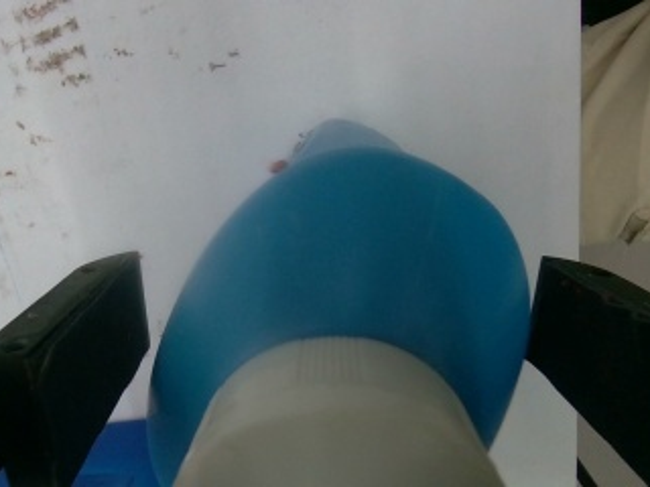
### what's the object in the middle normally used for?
holding and dispensing liquid

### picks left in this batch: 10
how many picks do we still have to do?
10 picks

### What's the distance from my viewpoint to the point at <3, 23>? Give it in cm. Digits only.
19.9

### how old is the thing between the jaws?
Can't tell its age from the photo.

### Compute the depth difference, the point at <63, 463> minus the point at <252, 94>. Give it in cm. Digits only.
-15.0

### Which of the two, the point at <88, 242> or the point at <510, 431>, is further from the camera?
point at <510, 431>

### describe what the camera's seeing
A blue bottle with a whitish cap sits between two black gripper jaws, over a white surface with brown marks on it.

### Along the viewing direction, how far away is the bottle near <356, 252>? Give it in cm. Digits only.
7.4

